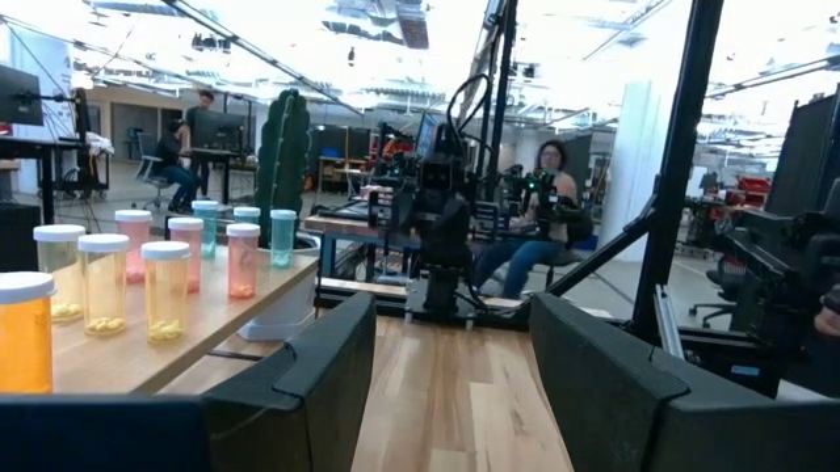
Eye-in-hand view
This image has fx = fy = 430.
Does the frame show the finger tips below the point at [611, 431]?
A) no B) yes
A)
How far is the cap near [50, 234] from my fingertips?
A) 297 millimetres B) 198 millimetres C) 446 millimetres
A)
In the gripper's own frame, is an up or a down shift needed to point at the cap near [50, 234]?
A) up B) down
B)
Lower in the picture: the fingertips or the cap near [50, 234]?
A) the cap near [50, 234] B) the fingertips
B)
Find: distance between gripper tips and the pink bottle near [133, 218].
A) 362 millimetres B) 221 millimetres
A)
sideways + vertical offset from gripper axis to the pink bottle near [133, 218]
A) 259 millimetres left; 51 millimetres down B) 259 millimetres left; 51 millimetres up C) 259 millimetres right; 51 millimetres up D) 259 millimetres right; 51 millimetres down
A)
